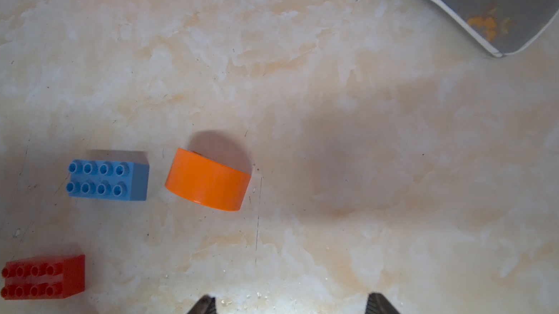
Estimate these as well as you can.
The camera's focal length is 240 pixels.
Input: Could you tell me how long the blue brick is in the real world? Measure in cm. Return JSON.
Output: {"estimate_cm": 6.9}
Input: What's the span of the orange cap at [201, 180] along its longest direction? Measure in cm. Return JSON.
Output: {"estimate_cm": 6.1}
